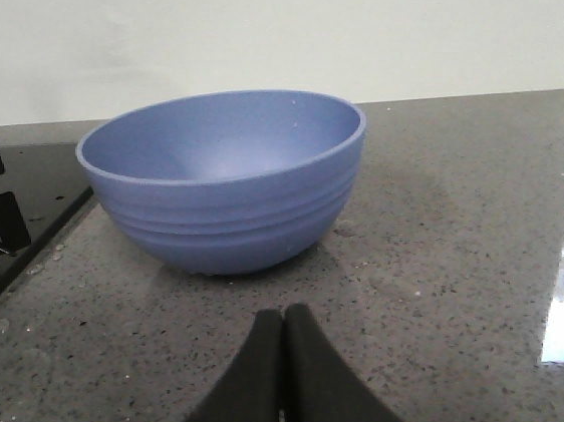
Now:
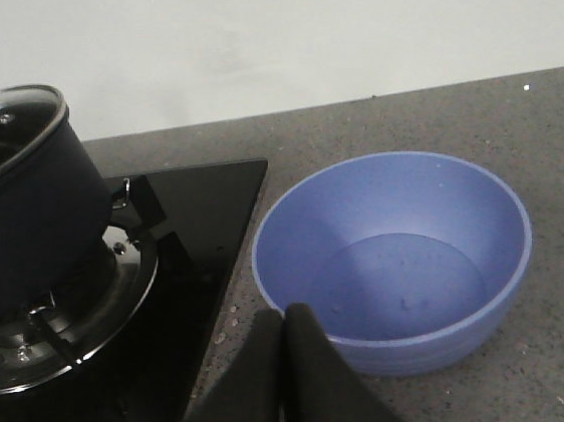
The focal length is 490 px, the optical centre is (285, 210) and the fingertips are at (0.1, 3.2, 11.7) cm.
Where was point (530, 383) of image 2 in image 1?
[365, 287]
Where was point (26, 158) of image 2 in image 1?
out of view
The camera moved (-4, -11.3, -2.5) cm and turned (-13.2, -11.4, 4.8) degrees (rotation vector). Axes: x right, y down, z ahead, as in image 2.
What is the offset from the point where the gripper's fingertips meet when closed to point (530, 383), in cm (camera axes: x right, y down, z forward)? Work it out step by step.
Match in image 1: (365, 287)
Lens distortion: small
Corrected for the turn = (365, 287) rotated by (13.2, 11.4, -4.8) degrees = (471, 163)
Shift in y = 163 - 383 = -220 px
Pixels from centre = 163 - 210 = -47 px
Depth = (focal length * move down - pixels from centre * move ahead) / shift = (490 * (-11.3) - (-47) * (-2.5)) / (-220) = (-5537 - 117.5) / (-220) = -5654.5 / (-220) = 25.7 cm
Right of the camera ≈ 12.7 cm
Down from the camera ≈ 9.0 cm
From the fingertips = (right, down, depth) - fingertips = (12.7, 9.0, 25.7) - (0.1, 3.2, 11.7) = (12.6, 5.8, 14.0) cm
If I closed now, would that point be between the fingertips? no
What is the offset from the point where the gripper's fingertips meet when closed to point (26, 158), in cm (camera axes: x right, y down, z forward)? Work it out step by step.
Match in image 1: out of view, so can't triangulate
Depth by eye ≈ 28.3 cm
Right of the camera ≈ -14.8 cm
Down from the camera ≈ -2.9 cm
From the fingertips = (right, down, depth) - fingertips = (-14.8, -2.9, 28.3) - (0.1, 3.2, 11.7) = (-14.9, -6.1, 16.6) cm
If I closed now, would that point be between the fingertips? no
